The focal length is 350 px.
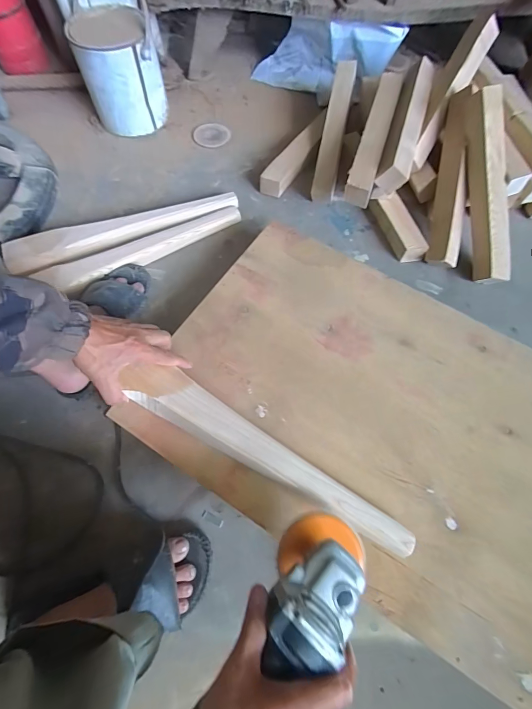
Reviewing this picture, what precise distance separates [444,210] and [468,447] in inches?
17.70

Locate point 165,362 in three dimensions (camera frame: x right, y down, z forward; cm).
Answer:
(-13.6, 1.1, 47.5)

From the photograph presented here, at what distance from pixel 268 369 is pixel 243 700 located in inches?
14.50

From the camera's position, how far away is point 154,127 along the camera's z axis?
85.6 centimetres

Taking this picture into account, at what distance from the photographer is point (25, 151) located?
76.6cm

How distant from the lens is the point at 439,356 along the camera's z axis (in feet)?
1.779

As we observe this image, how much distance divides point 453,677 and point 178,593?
361mm

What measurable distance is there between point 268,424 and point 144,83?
0.791 metres

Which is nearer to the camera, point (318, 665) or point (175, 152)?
point (318, 665)

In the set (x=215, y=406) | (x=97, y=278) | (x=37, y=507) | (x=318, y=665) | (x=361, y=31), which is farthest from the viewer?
(x=361, y=31)

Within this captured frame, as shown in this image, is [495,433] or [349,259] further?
[349,259]

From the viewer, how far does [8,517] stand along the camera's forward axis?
51.5 centimetres

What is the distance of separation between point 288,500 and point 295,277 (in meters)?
0.361

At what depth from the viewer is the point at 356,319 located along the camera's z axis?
0.571 metres

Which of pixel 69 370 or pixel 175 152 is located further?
pixel 175 152

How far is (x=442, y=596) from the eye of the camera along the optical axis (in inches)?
16.50

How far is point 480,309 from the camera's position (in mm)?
674

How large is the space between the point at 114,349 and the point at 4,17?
3.291ft

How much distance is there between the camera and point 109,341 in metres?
0.420

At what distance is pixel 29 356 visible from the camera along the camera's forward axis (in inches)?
14.07

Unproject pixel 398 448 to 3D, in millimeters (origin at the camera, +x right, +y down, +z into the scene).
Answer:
(187, 133, 495)

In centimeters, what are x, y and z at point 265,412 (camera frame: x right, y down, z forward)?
(0.0, 8.6, 51.3)

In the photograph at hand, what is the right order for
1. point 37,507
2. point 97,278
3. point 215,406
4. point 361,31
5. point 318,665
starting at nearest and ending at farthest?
point 318,665, point 215,406, point 37,507, point 97,278, point 361,31
